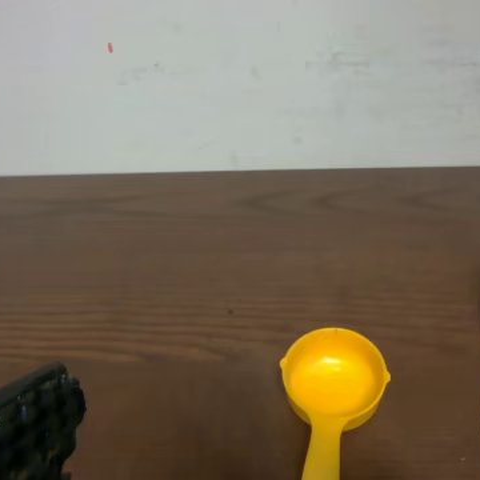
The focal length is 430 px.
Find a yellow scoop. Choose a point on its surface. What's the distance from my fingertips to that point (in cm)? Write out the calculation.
Where the fingertips would meet: pixel (282, 394), depth ≈ 9.5 cm
Yellow scoop: pixel (335, 375), depth ≈ 29.0 cm
Ahead = object depth − fingertip depth = 29.0 − 9.5 = 19.5 cm
Right of the fingertips ≈ 3.3 cm
Down from the fingertips ≈ 5.7 cm
Straight-line distance = √(ahead² + right² + down²) = √(19.5² + 3.3² + 5.7²) = 20.6 cm
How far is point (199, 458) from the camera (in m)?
0.26
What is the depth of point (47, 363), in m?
0.32
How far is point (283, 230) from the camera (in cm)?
47.5
